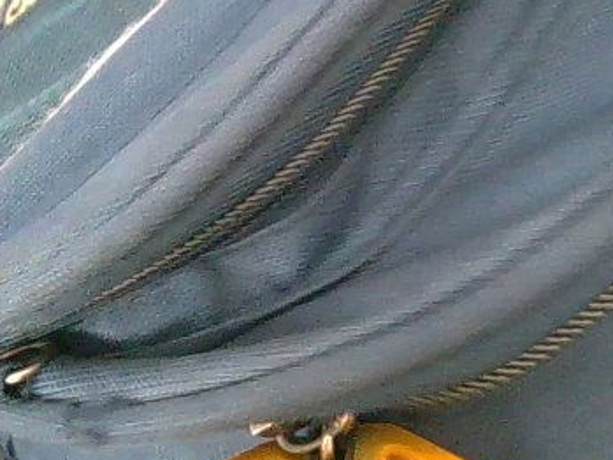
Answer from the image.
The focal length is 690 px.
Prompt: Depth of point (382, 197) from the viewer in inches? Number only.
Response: 3.5

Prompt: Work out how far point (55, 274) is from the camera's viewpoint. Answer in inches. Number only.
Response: 3.3

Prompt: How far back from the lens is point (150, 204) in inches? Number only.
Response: 3.2

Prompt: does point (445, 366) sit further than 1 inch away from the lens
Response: Yes

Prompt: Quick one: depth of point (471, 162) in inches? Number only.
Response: 3.4

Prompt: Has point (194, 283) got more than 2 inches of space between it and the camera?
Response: Yes

